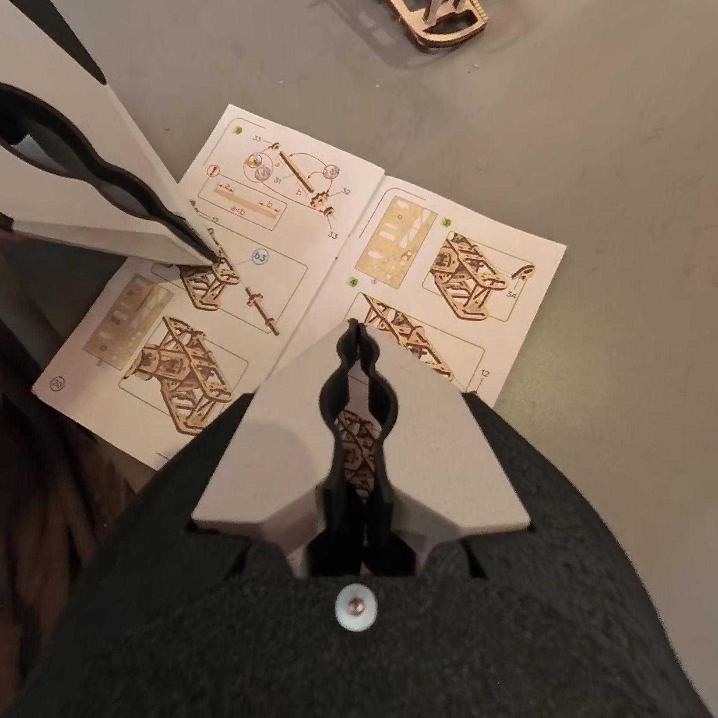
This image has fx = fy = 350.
the spot at pixel (244, 612) z-depth: 49 mm
the spot at pixel (117, 22) to the spot at pixel (279, 171) straight line: 133 mm
the spot at pixel (5, 687) depth estimate: 124 mm
distance camera to the spot at pixel (12, 164): 110 mm
depth to the spot at pixel (388, 145): 172 mm
depth of the spot at pixel (564, 253): 156 mm
viewer distance to the spot at pixel (279, 171): 173 mm
the spot at pixel (117, 22) camera depth: 197 mm
